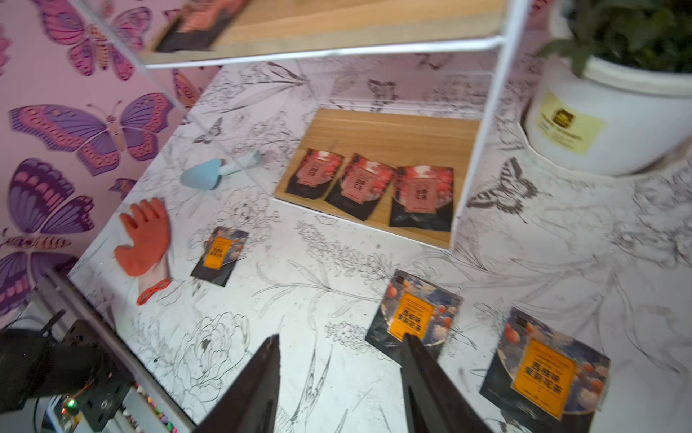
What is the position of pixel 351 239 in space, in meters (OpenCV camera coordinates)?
(0.018, 0.037, 0.357)

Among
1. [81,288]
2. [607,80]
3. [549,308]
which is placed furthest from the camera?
[81,288]

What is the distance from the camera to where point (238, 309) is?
0.366m

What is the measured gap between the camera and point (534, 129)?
11.76 inches

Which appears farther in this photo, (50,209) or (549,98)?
(50,209)

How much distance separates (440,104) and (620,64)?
0.229m

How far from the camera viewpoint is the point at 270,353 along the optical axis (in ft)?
0.274

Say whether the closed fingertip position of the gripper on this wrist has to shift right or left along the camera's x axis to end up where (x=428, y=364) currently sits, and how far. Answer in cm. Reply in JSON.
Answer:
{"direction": "right", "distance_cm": 2.7}

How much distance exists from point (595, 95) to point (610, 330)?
8.06 inches

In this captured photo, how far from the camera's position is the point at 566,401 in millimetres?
219

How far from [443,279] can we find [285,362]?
0.729ft

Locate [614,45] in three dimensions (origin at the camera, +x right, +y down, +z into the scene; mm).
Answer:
(216, -122, 191)

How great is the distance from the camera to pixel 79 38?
510 mm

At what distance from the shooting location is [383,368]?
0.277 m

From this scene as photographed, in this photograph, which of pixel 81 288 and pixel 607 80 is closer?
pixel 607 80

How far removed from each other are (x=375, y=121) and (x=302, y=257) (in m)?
0.250

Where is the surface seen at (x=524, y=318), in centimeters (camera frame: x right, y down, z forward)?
(19.4, 10.4, 25.5)

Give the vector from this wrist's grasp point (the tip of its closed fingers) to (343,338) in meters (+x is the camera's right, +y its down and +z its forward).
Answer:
(0.004, 0.096, 0.208)

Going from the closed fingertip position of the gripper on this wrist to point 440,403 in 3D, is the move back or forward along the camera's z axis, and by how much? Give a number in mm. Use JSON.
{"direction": "back", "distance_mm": 32}

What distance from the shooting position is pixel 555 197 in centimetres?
29.4

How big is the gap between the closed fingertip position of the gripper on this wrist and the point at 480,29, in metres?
0.135

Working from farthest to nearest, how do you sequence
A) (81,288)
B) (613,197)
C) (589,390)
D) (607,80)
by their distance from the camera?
(81,288)
(613,197)
(589,390)
(607,80)

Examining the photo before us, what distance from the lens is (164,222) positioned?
1.603ft

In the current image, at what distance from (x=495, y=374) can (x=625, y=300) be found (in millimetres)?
142

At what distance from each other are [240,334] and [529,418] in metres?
0.340

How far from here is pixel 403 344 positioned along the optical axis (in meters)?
0.097

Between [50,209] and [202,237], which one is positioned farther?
[50,209]
